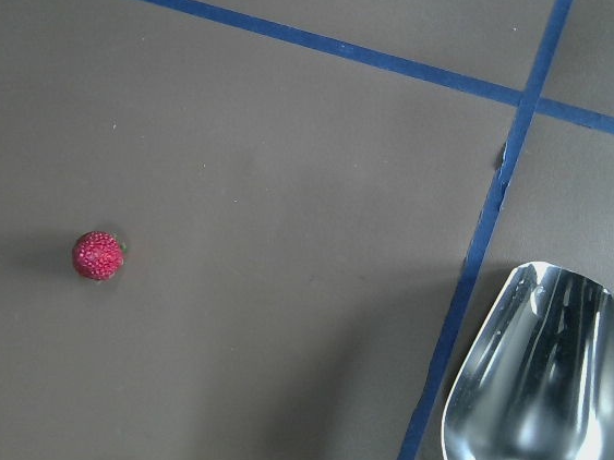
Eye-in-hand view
Do you think the point at [440, 436] or the point at [56, 27] is closer to the camera? the point at [440, 436]
Quick one: depth of the point at [456, 419], in centimeters? 28.7 cm
how far away is the point at [402, 228] from the camera in this shot
Report lengths in centimeters. 32.0 cm
If I'm looking through this camera, how far away is the point at [558, 27], in centimeters? 31.6 cm
